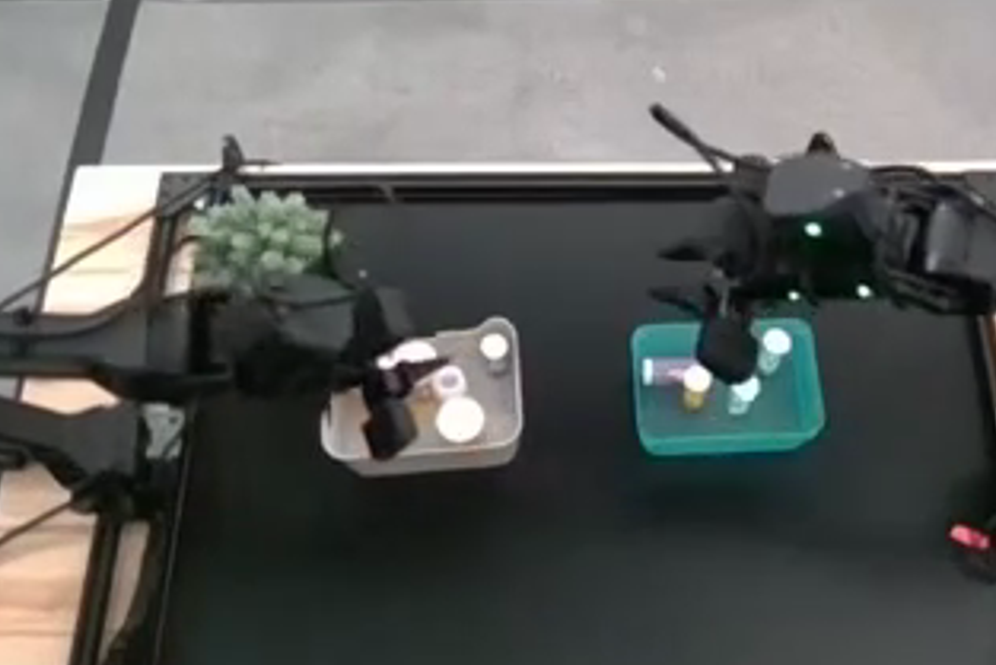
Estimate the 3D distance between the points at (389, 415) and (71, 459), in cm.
29.4
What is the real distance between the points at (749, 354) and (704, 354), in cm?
4.3
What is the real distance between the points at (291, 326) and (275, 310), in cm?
1.6
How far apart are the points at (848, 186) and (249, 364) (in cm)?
45.0
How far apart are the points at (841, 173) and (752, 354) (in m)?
0.174
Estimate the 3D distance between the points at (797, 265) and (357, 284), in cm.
34.5
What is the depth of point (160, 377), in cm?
73.6
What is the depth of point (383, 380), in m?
0.845
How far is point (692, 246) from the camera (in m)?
0.866
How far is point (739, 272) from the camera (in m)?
0.750
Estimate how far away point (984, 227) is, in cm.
71.5
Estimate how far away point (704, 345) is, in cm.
79.1
